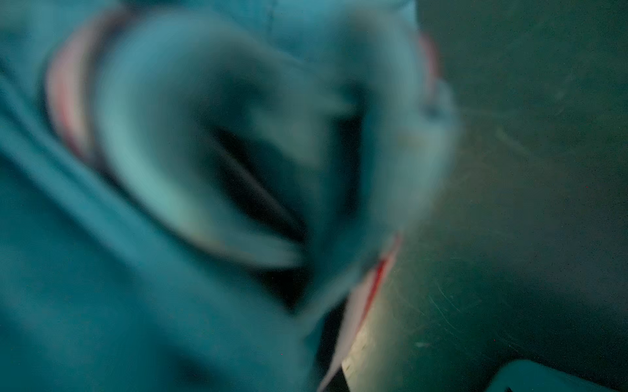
Q1. Distance of the scuffed matt bench at (527, 170) from the lens (centimetres)? Number only.
A1. 13.7

Q2. The surface at (430, 15) — depth (centimetres)? Number only.
A2. 11.9

Q3. Work out how far the surface at (503, 269) is from the camera's viewpoint. [centimetres] Number only.
A3. 15.2

Q4. is the surface at (387, 378) more distant from the lens than the surface at (492, 149)
A4. Yes

Q5. What's the distance to the surface at (566, 313) from the camera position (centimetres)? Number only.
A5. 15.8

Q6. Does the surface at (520, 267) lie beyond 10 centimeters of the camera?
A6. Yes

Q7. how far away is the surface at (387, 378) from the scuffed matt bench at (527, 170)
[centimetres] Number only.
A7. 17.2

